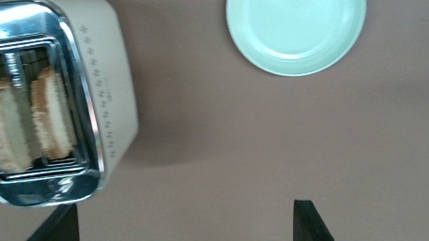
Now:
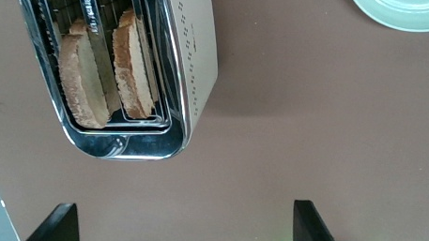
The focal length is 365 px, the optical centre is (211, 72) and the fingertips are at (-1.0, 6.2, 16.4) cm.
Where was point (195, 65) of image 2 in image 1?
[111, 112]
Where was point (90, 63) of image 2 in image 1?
[13, 113]
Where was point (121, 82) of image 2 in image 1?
[38, 124]
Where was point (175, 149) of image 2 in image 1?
[93, 189]
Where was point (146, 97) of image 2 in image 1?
[64, 140]
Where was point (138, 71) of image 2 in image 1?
[55, 116]
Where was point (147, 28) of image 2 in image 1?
[64, 80]
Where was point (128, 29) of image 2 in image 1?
[45, 80]
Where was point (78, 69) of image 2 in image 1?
[0, 117]
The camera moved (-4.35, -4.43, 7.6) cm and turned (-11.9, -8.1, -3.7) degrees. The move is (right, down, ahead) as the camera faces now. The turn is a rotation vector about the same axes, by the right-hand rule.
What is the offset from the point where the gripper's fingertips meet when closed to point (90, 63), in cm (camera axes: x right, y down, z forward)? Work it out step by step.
Match in image 1: (13, 113)
Lens distortion: small
Without the rotation = (13, 113) rotated by (11.9, 8.1, 3.7) degrees = (76, 26)
Shift in y = 26 - 63 = -37 px
Pixels from centre = 26 - 72 = -46 px
Depth = (focal length × move down - pixels from centre × move ahead) / shift = (365 × (-4.43) - (-46) × 7.6) / (-37) = (-1616.95 - (-349.6)) / (-37) = -1267.35 / (-37) = 34.3 cm
Right of the camera = (x - centre x) × depth / focal length = (90 - 211) × 34.3 / 365 = -11.4 cm
Down from the camera = (y - centre y) × depth / focal length = (63 - 72) × 34.3 / 365 = -0.8 cm
From the fingertips = (right, down, depth) - fingertips = (-11.4, -0.8, 34.3) - (-1.0, 6.2, 16.4) = (-10.4, -7.0, 17.9) cm
Between the fingers? no
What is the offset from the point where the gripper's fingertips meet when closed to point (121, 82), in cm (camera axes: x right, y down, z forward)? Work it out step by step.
Match in image 1: (38, 124)
Lens distortion: small
Without the rotation = (38, 124) rotated by (11.9, 8.1, 3.7) degrees = (98, 38)
Shift in y = 38 - 82 = -44 px
Pixels from centre = 38 - 72 = -34 px
Depth = (focal length × move down - pixels from centre × move ahead) / shift = (365 × (-4.43) - (-34) × 7.6) / (-44) = (-1616.95 - (-258.4)) / (-44) = -1358.55 / (-44) = 30.9 cm
Right of the camera = (x - centre x) × depth / focal length = (121 - 211) × 30.9 / 365 = -7.6 cm
Down from the camera = (y - centre y) × depth / focal length = (82 - 72) × 30.9 / 365 = 0.8 cm
From the fingertips = (right, down, depth) - fingertips = (-7.6, 0.8, 30.9) - (-1.0, 6.2, 16.4) = (-6.6, -5.4, 14.5) cm
Between the fingers? no
